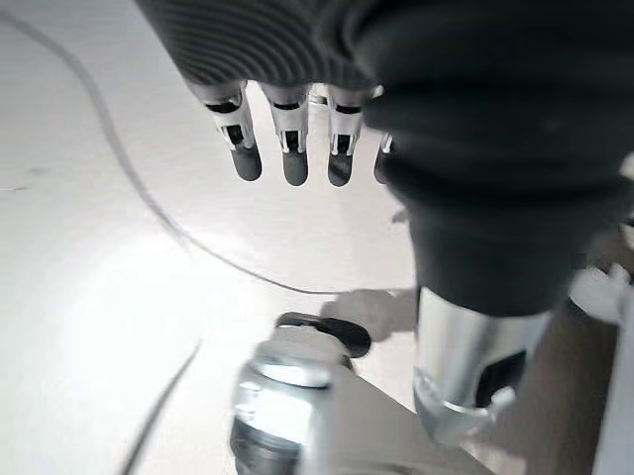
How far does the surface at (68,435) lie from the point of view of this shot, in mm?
About 575 millimeters.
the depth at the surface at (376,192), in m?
The surface at (376,192) sits about 0.64 meters away.
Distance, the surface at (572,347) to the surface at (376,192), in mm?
512 millimeters or so.
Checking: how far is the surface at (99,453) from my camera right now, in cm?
Its depth is about 57 centimeters.
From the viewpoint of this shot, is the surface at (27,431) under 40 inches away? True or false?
true
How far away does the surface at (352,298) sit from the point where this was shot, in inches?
Close to 24 inches.
